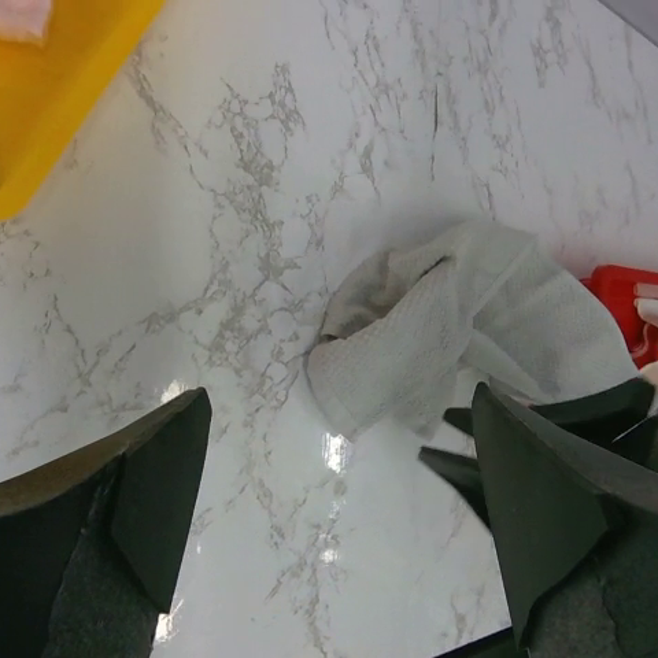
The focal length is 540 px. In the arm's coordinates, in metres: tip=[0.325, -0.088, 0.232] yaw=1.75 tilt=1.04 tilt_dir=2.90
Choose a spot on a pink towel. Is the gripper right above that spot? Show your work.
Pink towel: pixel (23, 21)
Where the gripper would land: (137, 369)
Error right in the image ≈ -0.067 m
Error up in the image ≈ 0.179 m
Image right, in the arm's axes = (cos(yaw), sin(yaw)) = (cos(1.75), sin(1.75)) = (-0.178, 0.984)
Image up, in the arm's axes = (-sin(yaw), cos(yaw)) = (-0.984, -0.178)
Move = error right × image right + error up × image up = -0.067 × (-0.178, 0.984) + 0.179 × (-0.984, -0.178) = (-0.164, -0.098) m
Goal = tip + move = (0.325, -0.088) + (-0.164, -0.098) = (0.161, -0.186) m
Length of the move = √((-0.164)² + (-0.098)²) = 0.191 m
Lined up (within 0.02 m)? 0.191 ≥ 0.02, so no
